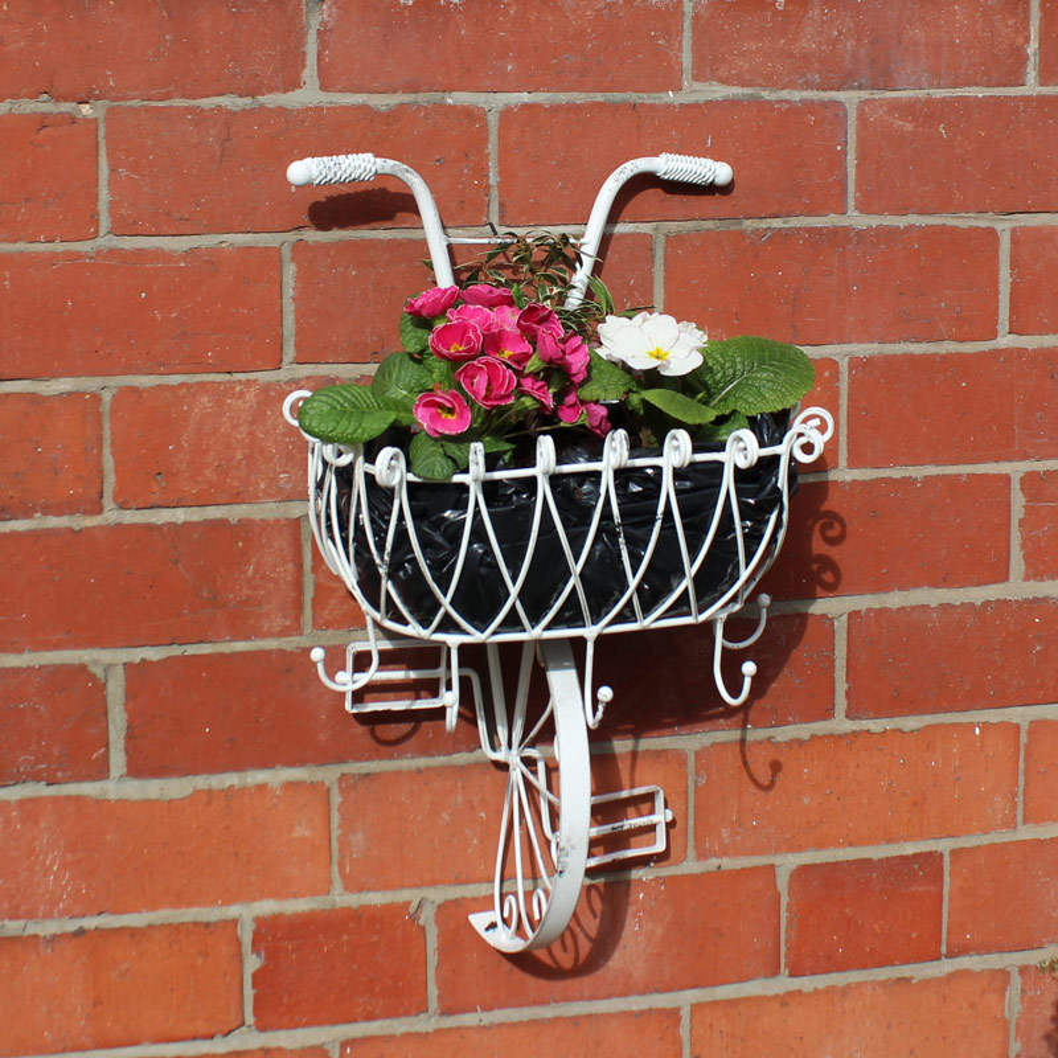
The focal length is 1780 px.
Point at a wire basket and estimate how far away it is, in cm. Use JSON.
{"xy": [561, 533], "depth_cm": 96.9}
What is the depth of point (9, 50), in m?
1.078
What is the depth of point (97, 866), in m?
1.140
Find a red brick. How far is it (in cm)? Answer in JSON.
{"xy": [263, 158], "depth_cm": 110.2}
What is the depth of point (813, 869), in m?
1.216
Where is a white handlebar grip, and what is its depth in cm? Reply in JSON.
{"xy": [332, 169], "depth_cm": 104.5}
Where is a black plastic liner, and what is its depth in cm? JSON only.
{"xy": [550, 553], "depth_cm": 97.7}
